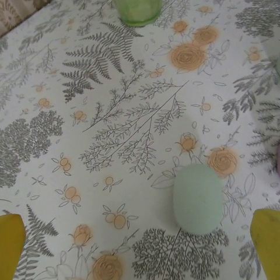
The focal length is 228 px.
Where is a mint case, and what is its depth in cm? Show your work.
Position in the image: (198, 198)
Edge pixels: (198, 164), (198, 235)
Apparent span = 235 - 164 = 71 px
Physical span: about 6.2 cm
Distance = focal length * physical span / apparent span = 228 * 6.2 / 71 = 19.9 cm
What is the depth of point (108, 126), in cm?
26.5
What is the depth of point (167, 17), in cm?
32.4
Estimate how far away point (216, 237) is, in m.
0.20
